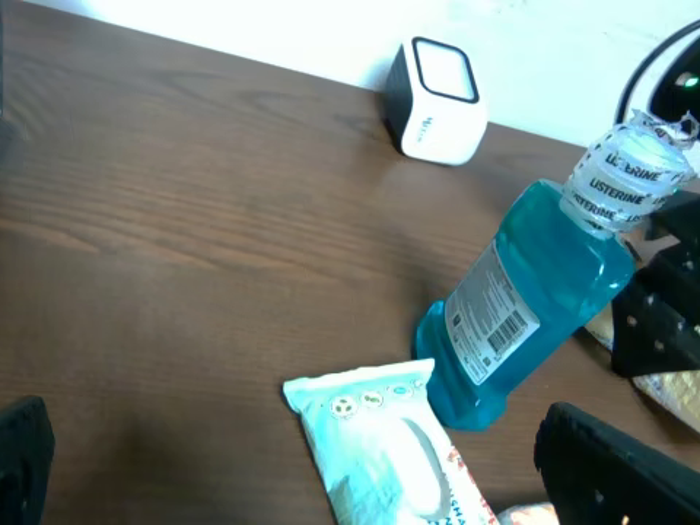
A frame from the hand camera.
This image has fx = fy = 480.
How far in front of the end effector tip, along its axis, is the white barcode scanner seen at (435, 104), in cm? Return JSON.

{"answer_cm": 40.8}

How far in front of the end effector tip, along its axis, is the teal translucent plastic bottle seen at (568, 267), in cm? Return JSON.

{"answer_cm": 11.3}

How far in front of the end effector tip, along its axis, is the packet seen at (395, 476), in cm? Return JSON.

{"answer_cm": 7.3}

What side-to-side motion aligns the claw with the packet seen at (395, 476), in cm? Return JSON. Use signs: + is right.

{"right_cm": 3.9}

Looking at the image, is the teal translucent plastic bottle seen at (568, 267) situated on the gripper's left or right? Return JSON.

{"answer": "right"}

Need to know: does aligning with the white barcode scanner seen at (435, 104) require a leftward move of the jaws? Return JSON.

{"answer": false}

